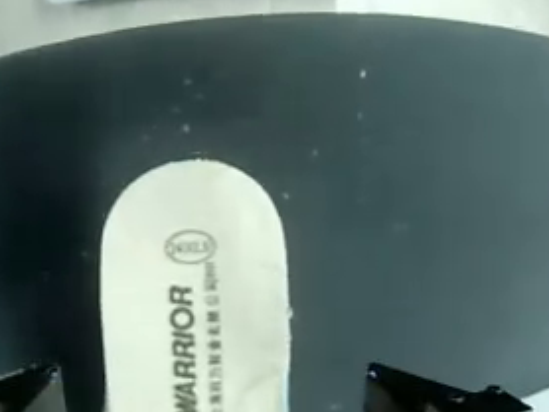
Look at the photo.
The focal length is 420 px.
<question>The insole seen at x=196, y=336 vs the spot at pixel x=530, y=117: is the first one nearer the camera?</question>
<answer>Yes.</answer>
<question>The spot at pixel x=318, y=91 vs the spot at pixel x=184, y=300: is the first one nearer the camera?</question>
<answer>No.</answer>
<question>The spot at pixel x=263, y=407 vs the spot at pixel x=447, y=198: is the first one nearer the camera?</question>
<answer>Yes.</answer>
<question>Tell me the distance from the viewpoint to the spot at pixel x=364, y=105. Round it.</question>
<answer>28 cm.</answer>
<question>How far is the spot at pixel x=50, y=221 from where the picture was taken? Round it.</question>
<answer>27 cm.</answer>
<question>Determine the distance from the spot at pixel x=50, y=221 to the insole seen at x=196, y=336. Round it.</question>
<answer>19 cm.</answer>
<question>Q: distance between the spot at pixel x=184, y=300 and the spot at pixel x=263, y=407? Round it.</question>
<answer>5 cm.</answer>
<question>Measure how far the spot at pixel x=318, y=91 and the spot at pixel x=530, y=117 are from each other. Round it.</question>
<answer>18 cm.</answer>
